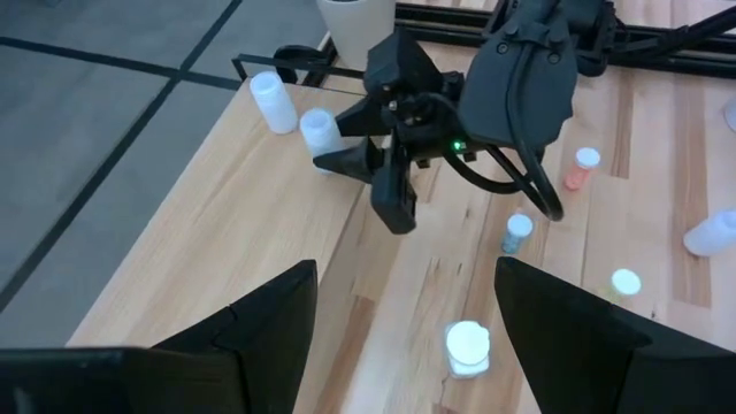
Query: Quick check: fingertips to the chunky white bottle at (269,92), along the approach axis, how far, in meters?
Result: 0.286 m.
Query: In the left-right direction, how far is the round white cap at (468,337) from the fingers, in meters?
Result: 0.080 m right.
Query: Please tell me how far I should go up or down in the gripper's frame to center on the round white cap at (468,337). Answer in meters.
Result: 0.175 m down.
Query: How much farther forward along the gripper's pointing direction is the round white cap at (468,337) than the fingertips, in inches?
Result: 7.5 in.
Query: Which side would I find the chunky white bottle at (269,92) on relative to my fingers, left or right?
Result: Left.
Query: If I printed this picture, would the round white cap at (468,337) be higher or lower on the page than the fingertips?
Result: Lower.
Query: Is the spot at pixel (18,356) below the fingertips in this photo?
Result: Yes.
